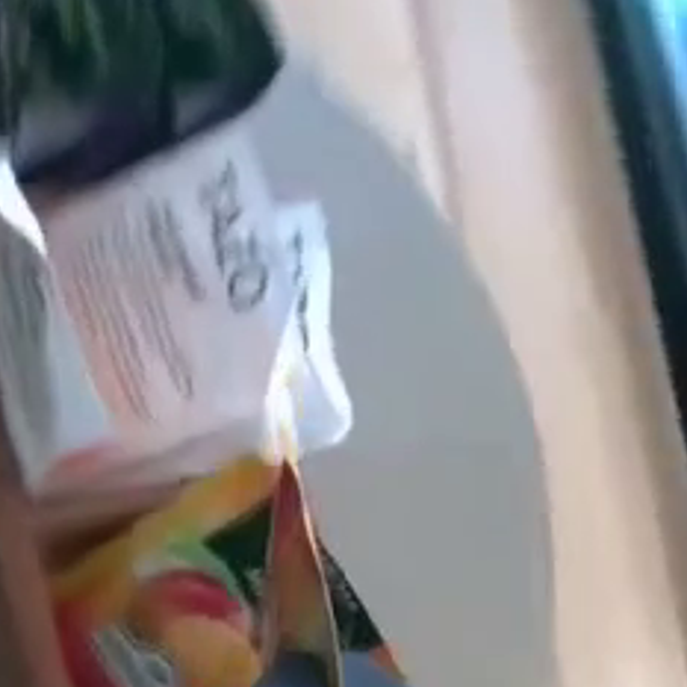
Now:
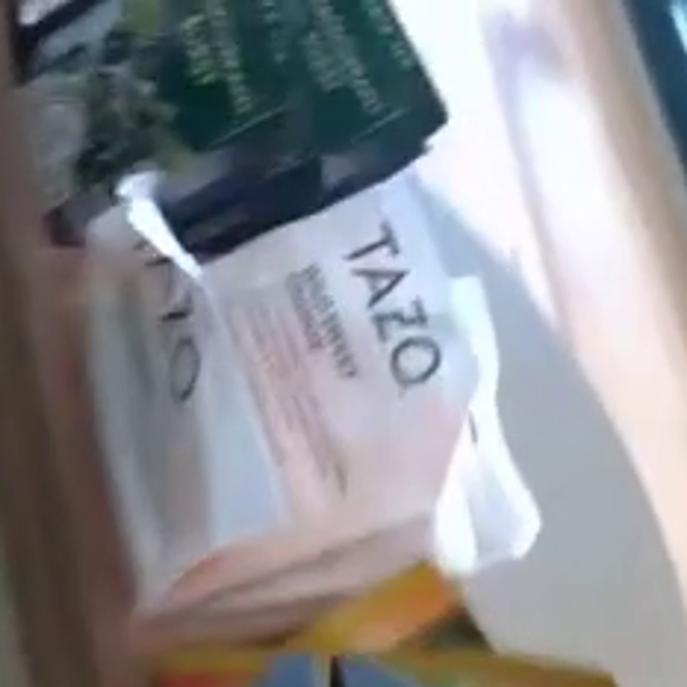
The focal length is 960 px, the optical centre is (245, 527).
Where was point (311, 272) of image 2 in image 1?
[165, 208]
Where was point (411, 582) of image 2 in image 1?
[243, 469]
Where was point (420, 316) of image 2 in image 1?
[252, 248]
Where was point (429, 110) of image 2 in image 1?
[266, 60]
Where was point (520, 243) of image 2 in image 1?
[417, 133]
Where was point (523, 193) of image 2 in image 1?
[424, 81]
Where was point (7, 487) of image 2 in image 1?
out of view
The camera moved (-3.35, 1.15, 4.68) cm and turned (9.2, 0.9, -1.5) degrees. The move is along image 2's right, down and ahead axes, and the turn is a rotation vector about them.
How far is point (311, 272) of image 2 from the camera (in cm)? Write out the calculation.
In image 1: (165, 208)
Lens distortion: small
With the camera's turn undone = (165, 208) rotated by (-9.2, -0.9, 1.5) degrees = (159, 369)
Shift in x = 159 - 311 = -152 px
Pixels from centre = 159 - 245 = -86 px
Depth = (focal length * move right - pixels from centre * move ahead) / shift = (960 * (-3.35) - (-86) * 4.68) / (-152) = (-3216 - (-402.48)) / (-152) = -2813.52 / (-152) = 18.5 cm
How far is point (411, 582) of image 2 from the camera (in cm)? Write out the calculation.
In image 1: (243, 469)
Lens distortion: small
With the camera's turn undone = (243, 469) rotated by (-9.2, -0.9, 1.5) degrees = (227, 623)
Shift in x = 227 - 411 = -184 px
Pixels from centre = 227 - 245 = -18 px
Depth = (focal length * move right - pixels from centre * move ahead) / shift = (960 * (-3.35) - (-18) * 4.68) / (-184) = (-3216 - (-84.24)) / (-184) = -3131.76 / (-184) = 17.0 cm
